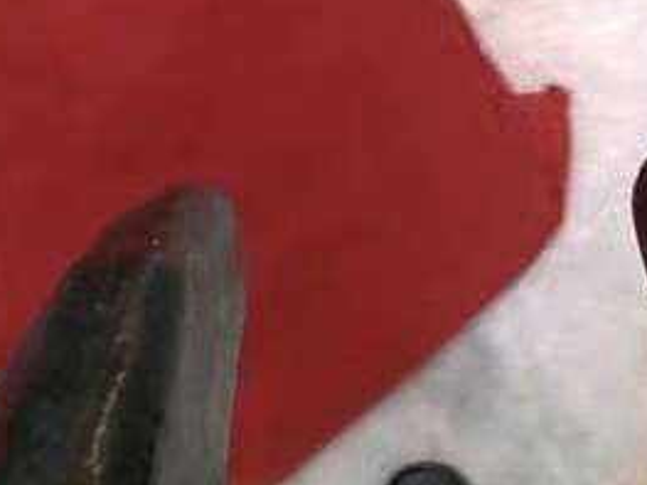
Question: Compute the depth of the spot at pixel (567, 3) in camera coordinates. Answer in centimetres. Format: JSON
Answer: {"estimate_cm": 66.6}

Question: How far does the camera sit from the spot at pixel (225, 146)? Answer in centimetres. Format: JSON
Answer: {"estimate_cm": 41.6}

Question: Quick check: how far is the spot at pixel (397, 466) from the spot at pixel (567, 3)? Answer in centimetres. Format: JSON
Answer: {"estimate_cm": 33.0}

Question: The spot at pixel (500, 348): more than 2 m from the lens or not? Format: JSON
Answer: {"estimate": false}

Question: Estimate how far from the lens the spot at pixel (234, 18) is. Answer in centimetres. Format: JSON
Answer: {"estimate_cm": 38.6}

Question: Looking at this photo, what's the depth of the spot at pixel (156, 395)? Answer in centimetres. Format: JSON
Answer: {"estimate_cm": 6.6}

